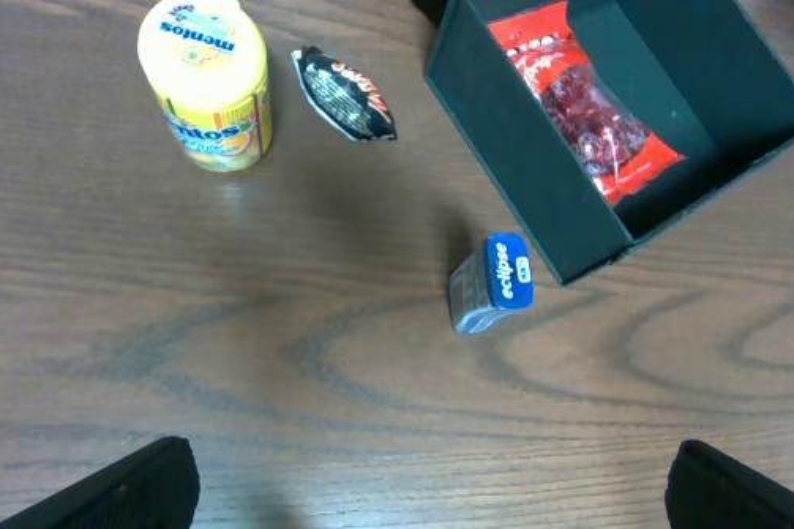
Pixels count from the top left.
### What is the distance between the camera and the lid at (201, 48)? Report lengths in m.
Maybe 0.232 meters.

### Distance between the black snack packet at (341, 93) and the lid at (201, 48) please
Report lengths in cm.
Close to 10.9 centimeters.

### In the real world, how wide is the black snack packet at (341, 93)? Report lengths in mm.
Somewhere near 38 millimeters.

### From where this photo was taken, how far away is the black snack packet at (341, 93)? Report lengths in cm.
The camera is 32.9 centimeters from the black snack packet at (341, 93).

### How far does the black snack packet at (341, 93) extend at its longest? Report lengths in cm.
I'd say 8.0 centimeters.

